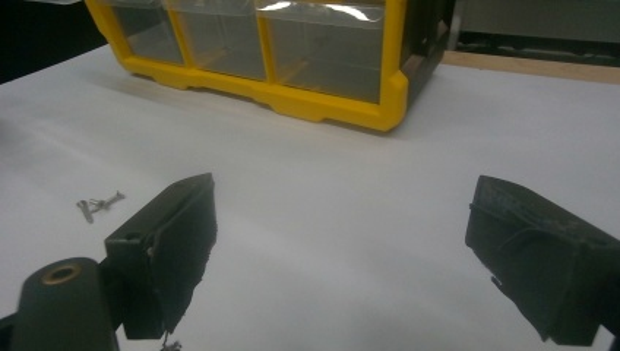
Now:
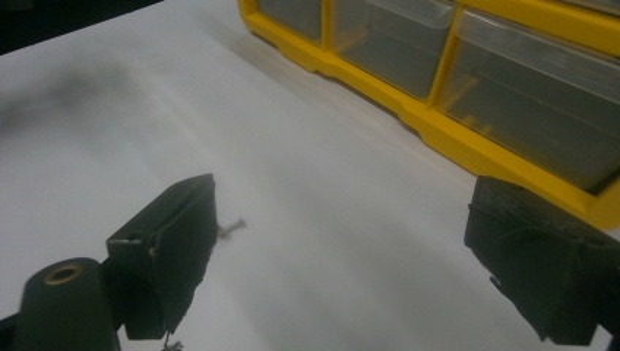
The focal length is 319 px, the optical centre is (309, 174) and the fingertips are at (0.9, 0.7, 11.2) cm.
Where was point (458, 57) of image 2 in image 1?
[272, 36]
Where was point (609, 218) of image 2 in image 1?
[391, 115]
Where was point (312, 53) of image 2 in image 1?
[179, 72]
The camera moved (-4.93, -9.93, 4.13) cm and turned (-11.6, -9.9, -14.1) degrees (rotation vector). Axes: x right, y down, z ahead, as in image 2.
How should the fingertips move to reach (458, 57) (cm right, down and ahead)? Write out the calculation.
In image 1: (272, 36)
Lens distortion: small
Without the rotation = (272, 36) rotated by (11.6, 9.9, 14.1) degrees = (374, -48)
Disparity in y = -48 - 57 = -105 px
Pixels from centre = -48 - 174 = -222 px
Depth = (focal length × move down - pixels from centre × move ahead) / disparity = (319 × (-9.93) - (-222) × 4.13) / (-105) = (-3167.67 - (-916.86)) / (-105) = -2250.81 / (-105) = 21.4 cm
Right of the camera = (x - centre x) × depth / focal length = (458 - 309) × 21.4 / 319 = 10.0 cm
Down from the camera = (y - centre y) × depth / focal length = (57 - 174) × 21.4 / 319 = -7.8 cm
From the fingertips = (right, down, depth) - fingertips = (10.0, -7.8, 21.4) - (0.9, 0.7, 11.2) = (9.1, -8.5, 10.2) cm
Between the fingers? no
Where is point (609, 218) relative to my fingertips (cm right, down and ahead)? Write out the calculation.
In image 1: (391, 115)
Lens distortion: small
Without the rotation = (391, 115) rotated by (11.6, 9.9, 14.1) degrees = (482, 71)
Disparity in y = 71 - 218 = -147 px
Pixels from centre = 71 - 174 = -103 px
Depth = (focal length × move down - pixels from centre × move ahead) / disparity = (319 × (-9.93) - (-103) × 4.13) / (-147) = (-3167.67 - (-425.39)) / (-147) = -2742.28 / (-147) = 18.7 cm
Right of the camera = (x - centre x) × depth / focal length = (609 - 309) × 18.7 / 319 = 17.6 cm
Down from the camera = (y - centre y) × depth / focal length = (218 - 174) × 18.7 / 319 = 2.6 cm
From the fingertips = (right, down, depth) - fingertips = (17.6, 2.6, 18.7) - (0.9, 0.7, 11.2) = (16.7, 1.9, 7.5) cm
Between the fingers? no
